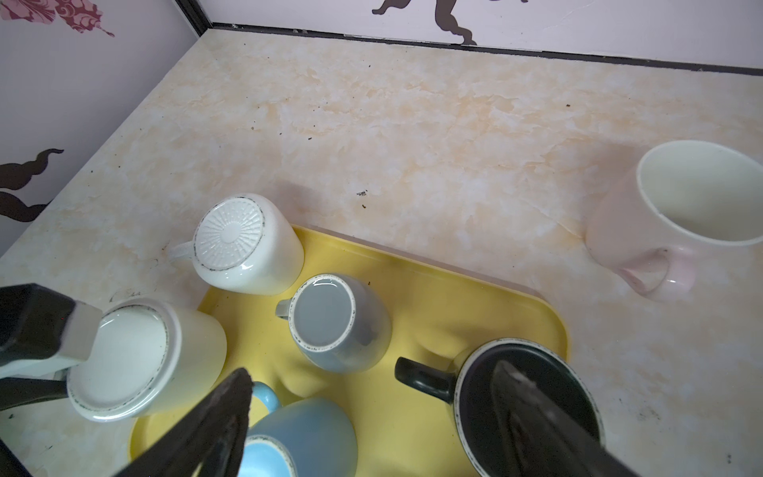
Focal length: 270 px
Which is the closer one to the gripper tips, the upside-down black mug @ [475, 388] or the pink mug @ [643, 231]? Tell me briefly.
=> Closest is the upside-down black mug.
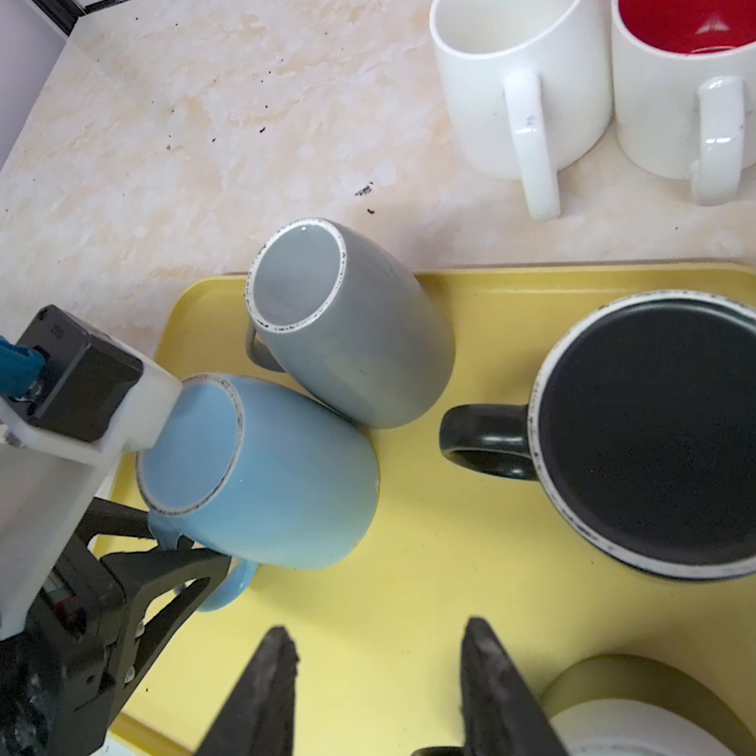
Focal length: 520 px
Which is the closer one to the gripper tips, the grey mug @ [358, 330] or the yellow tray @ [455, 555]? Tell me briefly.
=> Closest is the grey mug.
